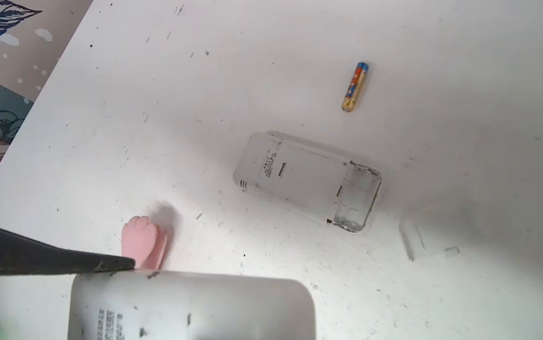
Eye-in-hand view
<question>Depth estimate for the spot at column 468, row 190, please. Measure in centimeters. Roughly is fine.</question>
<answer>23 centimeters.</answer>
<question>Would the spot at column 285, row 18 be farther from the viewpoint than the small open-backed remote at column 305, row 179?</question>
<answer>Yes.</answer>
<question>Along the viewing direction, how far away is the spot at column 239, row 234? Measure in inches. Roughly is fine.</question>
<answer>12 inches.</answer>
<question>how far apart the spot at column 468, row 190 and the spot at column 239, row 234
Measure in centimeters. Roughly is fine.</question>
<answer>19 centimeters.</answer>
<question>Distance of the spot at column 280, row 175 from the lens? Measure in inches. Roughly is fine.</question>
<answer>11 inches.</answer>
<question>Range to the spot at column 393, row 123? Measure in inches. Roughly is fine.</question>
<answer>11 inches.</answer>
